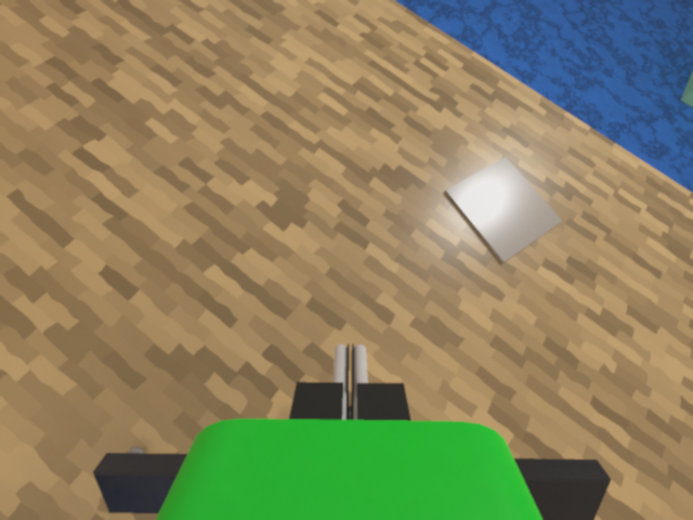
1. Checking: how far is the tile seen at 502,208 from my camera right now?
31.3cm
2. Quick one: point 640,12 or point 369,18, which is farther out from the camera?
point 640,12
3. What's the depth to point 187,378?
22.5cm
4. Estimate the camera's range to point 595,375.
27.1cm
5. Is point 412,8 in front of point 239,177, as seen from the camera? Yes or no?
no
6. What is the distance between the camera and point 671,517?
24.1cm
